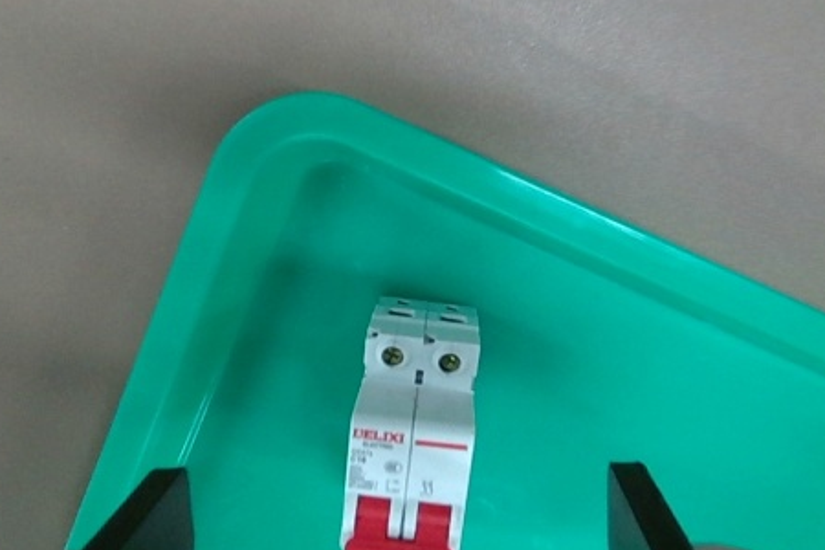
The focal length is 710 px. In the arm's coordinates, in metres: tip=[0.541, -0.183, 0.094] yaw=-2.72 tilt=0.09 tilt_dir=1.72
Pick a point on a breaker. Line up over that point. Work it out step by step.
Breaker: pixel (411, 437)
Going straight down, the gripper lands at: (411, 393)
Offset right in the image ≈ 0.001 m
Offset up in the image ≈ -0.008 m
Image right, in the arm's axes = (cos(yaw), sin(yaw)) = (cos(-2.72), sin(-2.72)) = (-0.912, -0.409)
Image up, in the arm's axes = (-sin(yaw), cos(yaw)) = (0.409, -0.912)
Move = offset right · image right + offset up · image up = 0.001 · (-0.912, -0.409) + (-0.008) · (0.409, -0.912) = (-0.004, 0.007) m
Target = tip + move = (0.541, -0.183) + (-0.004, 0.007) = (0.537, -0.176) m
Distance to move = √((-0.004)² + 0.007²) = 0.008 m
Lined up before the move (within 0.02 m)? 0.008 < 0.02, so yes
